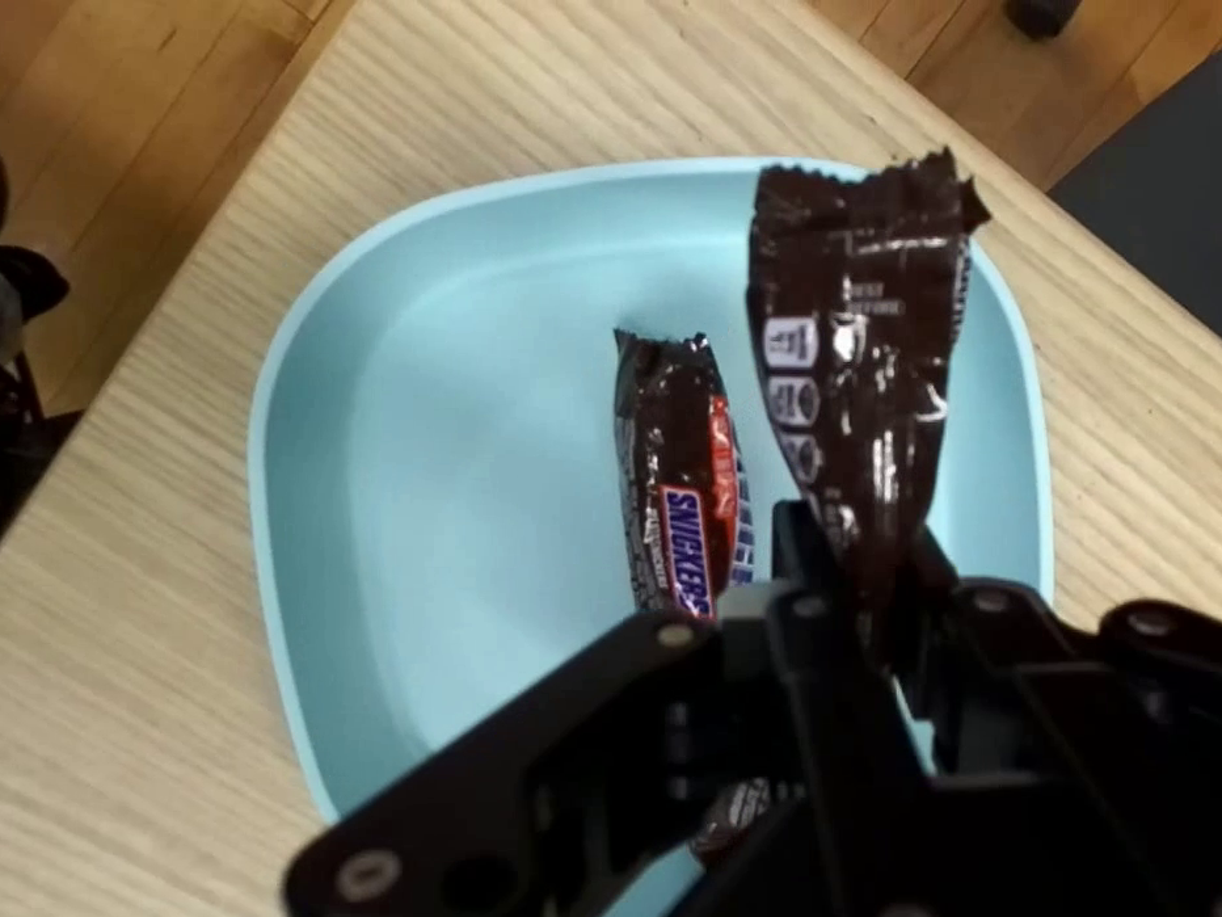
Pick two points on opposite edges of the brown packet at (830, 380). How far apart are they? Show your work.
Physical size ≈ 2.7 cm
Endpoints: (758, 366), (947, 404)
Size in pixels = sqrt((947 - 758)^2 + (404 - 366)^2) = 193 px
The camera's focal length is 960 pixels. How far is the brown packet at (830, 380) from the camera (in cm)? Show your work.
Distance = focal length * physical size / size in pixels = 960 * 2.7 / 193 = 13.4 cm
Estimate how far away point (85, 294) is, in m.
0.914
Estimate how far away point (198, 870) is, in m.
0.256
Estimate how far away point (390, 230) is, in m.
0.205
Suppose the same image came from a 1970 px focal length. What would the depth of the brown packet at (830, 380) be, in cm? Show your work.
Distance = focal length * physical size / size in pixels = 1970 * 2.7 / 193 = 27.6 cm
